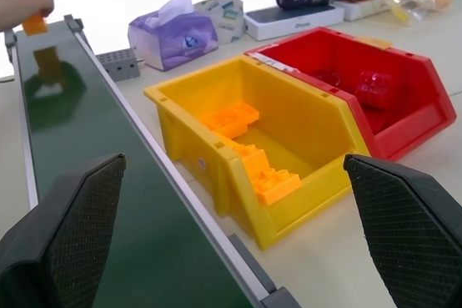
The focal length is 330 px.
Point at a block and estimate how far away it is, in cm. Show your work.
Location: (37, 23)
Endpoints: (23, 27), (45, 23)
Size in the image = √((45 − 23)² + (27 − 23)²) = 22 px
Actual size ≈ 2.9 cm
Depth = focal length × actual size / size in the image = 330 × 2.9 / 22 = 43.5 cm
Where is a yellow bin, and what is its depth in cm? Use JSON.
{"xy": [272, 143], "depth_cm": 35.0}
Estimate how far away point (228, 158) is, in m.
0.220
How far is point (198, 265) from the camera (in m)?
0.160
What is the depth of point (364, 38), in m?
0.361
